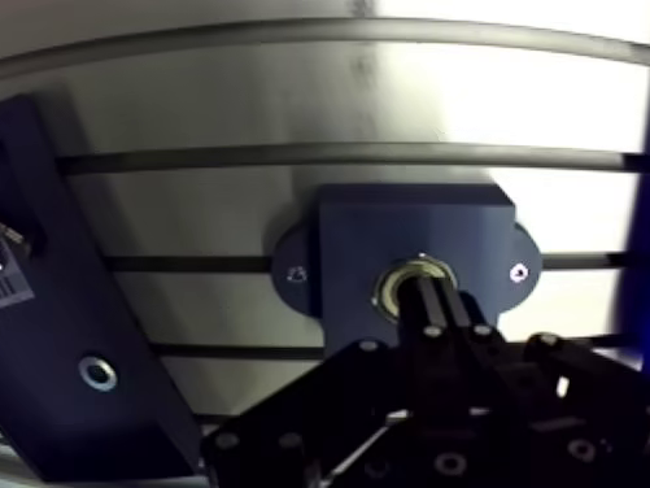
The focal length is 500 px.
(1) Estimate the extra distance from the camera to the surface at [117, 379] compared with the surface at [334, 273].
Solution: My estimate is 52 millimeters.
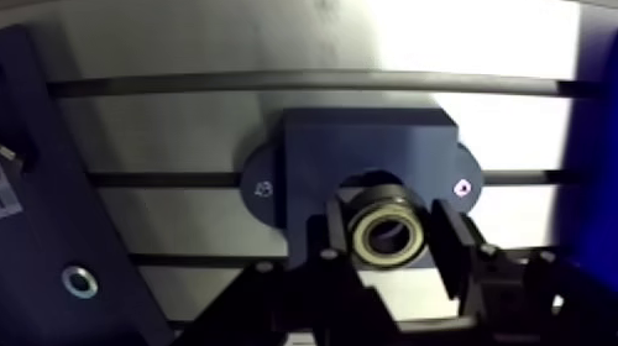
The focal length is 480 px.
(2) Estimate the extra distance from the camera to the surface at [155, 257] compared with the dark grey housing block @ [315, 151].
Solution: My estimate is 61 millimeters.
